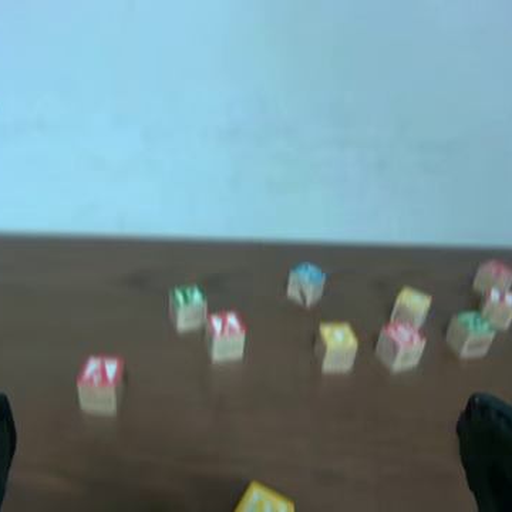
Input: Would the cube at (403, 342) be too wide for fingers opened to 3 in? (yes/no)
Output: No
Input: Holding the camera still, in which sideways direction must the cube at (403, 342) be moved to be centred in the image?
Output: Left
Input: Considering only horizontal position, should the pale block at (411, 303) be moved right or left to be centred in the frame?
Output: Left
